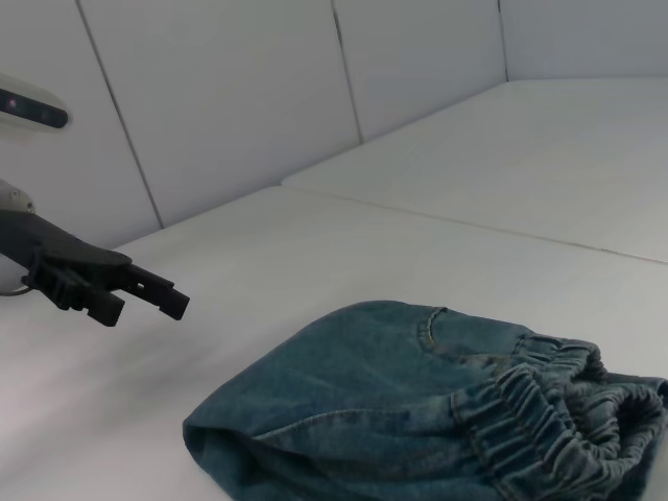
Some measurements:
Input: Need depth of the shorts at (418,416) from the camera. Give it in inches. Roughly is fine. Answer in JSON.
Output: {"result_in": 13}
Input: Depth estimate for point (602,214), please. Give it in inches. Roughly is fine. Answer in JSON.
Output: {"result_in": 25}
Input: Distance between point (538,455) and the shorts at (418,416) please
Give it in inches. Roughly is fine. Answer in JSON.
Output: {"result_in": 2}
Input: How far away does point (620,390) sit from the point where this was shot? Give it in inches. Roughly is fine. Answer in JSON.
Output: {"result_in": 13}
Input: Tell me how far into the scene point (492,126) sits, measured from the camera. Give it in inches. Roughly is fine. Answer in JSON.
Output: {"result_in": 40}
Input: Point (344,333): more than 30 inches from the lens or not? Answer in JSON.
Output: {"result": false}
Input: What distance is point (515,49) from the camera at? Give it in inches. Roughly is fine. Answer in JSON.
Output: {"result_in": 47}
